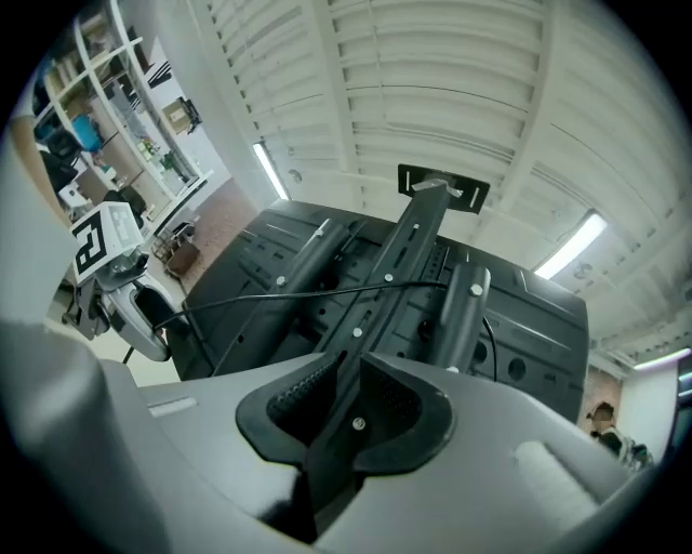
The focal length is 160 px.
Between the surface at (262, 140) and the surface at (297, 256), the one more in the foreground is the surface at (297, 256).
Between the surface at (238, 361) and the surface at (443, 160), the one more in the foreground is the surface at (238, 361).
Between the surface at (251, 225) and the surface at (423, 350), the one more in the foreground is the surface at (423, 350).
